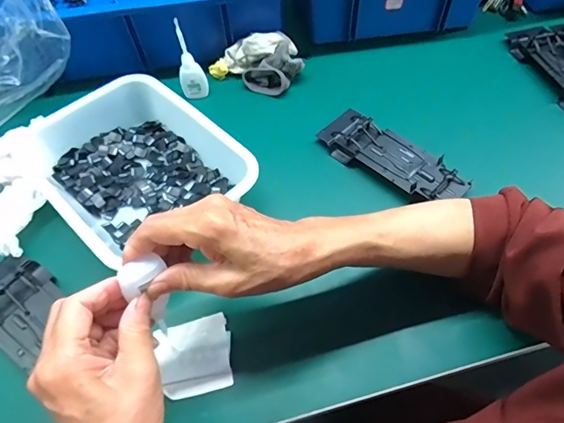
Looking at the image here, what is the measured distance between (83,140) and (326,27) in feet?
1.261

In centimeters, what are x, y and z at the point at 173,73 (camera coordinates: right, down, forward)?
(-15.2, -19.4, 59.3)

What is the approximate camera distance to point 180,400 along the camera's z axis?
382 mm

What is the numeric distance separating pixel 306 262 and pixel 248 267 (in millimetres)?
45

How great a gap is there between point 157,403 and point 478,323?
0.306 meters

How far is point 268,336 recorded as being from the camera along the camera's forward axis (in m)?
0.409

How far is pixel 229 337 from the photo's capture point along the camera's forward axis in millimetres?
412

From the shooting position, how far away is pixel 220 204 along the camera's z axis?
0.313 m

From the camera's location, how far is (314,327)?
41.5 centimetres

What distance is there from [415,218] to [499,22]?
20.55 inches

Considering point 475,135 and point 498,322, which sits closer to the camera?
point 498,322

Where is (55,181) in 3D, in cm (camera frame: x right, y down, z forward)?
(-26.4, -3.5, 50.2)

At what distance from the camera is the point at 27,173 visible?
492mm

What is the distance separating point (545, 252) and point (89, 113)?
528mm

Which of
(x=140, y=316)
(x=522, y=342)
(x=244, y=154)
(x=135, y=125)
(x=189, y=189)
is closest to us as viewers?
(x=140, y=316)

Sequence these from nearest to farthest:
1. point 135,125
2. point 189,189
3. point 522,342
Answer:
point 522,342 → point 189,189 → point 135,125

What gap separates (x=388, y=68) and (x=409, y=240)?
0.389m

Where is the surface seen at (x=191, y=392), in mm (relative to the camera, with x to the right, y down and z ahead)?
(-82, 166, 386)

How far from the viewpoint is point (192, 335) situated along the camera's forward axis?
1.349ft

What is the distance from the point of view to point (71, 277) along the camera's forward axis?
1.521 feet

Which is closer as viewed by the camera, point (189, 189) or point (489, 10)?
point (189, 189)

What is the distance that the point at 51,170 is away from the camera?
51.2cm

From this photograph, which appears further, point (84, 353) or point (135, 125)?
point (135, 125)
